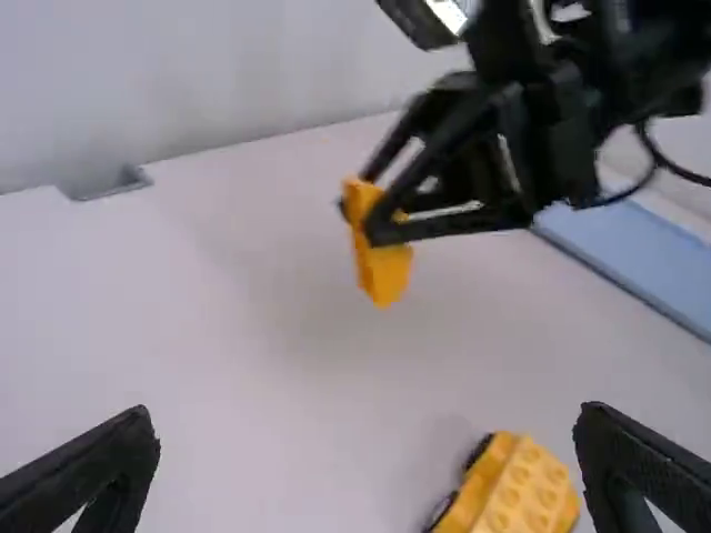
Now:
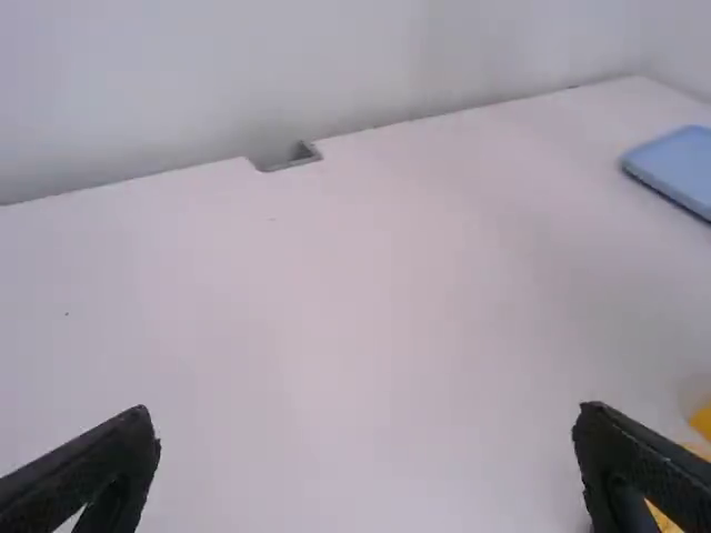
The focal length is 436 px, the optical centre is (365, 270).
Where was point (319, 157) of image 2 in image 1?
[148, 182]
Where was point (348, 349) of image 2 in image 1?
[175, 390]
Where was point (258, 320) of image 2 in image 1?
[64, 373]
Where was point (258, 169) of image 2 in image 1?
[70, 198]
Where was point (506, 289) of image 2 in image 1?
[346, 305]
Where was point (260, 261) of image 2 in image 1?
[70, 304]
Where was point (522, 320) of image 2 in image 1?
[362, 334]
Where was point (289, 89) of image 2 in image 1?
[105, 109]
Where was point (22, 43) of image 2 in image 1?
out of view
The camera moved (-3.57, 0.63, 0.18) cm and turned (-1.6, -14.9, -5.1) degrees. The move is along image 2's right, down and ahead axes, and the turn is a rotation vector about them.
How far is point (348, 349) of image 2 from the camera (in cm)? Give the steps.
Match in image 1: (175, 390)
Lens distortion: small
Without the rotation = (175, 390) rotated by (1.6, 14.9, 5.1) degrees = (291, 357)
Shift in x = 291 - 348 = -57 px
Pixels from centre = 291 - 365 = -74 px
Depth = (focal length × move right - pixels from centre × move ahead) / shift = (436 × (-3.57) - (-74) × 0.18) / (-57) = (-1556.52 - (-13.32)) / (-57) = -1543.2 / (-57) = 27.1 cm
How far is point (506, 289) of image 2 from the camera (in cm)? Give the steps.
Match in image 1: (346, 305)
Lens distortion: small
Without the rotation = (346, 305) rotated by (1.6, 14.9, 5.1) degrees = (458, 297)
Shift in x = 458 - 506 = -48 px
Pixels from centre = 458 - 365 = 93 px
Depth = (focal length × move right - pixels from centre × move ahead) / shift = (436 × (-3.57) - 93 × 0.18) / (-48) = (-1556.52 - 16.74) / (-48) = -1573.26 / (-48) = 32.8 cm
